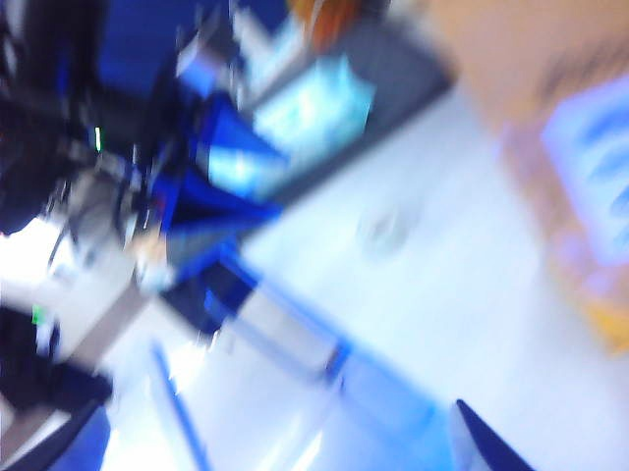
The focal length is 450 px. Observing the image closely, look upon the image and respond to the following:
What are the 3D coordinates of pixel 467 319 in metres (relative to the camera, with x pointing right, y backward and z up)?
(0.105, -0.320, -0.061)

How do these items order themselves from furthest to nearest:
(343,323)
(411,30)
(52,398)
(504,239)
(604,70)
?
(411,30) → (52,398) → (343,323) → (504,239) → (604,70)

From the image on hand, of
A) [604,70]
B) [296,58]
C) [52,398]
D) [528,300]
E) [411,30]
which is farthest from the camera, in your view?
[296,58]

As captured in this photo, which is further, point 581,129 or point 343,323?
point 343,323

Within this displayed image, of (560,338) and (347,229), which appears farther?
(347,229)

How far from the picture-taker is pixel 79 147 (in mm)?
310

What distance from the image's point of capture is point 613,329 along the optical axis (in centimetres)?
24.0

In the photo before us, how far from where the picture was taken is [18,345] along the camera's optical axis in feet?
1.363

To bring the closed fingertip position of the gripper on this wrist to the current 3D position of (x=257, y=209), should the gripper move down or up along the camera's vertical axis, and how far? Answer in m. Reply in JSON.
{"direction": "up", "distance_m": 0.055}

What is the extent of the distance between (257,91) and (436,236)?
0.462 meters

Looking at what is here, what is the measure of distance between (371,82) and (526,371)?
384 millimetres

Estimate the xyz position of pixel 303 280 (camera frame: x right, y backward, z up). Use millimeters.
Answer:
(-17, -445, -46)

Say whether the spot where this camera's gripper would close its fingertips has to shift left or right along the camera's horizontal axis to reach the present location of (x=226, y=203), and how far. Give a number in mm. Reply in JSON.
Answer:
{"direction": "left", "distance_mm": 58}

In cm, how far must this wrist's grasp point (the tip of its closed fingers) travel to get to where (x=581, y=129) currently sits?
10.5

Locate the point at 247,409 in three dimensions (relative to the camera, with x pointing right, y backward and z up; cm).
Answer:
(-6.4, -39.1, -15.3)

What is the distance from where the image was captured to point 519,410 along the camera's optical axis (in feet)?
0.873

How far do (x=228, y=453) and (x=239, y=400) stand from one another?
0.044m

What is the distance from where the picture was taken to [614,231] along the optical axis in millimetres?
151

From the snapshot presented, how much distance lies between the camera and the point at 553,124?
4.76 inches

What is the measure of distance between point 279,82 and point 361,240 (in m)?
0.376

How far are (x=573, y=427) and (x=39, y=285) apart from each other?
2.951m

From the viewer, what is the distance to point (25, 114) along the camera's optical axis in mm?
291

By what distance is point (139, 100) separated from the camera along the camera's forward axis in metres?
0.309

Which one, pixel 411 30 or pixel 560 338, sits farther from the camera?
pixel 411 30

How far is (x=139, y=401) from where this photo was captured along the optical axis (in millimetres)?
487

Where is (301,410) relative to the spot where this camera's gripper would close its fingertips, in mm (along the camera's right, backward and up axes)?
(-6, -261, -104)

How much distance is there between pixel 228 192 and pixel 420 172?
205 millimetres
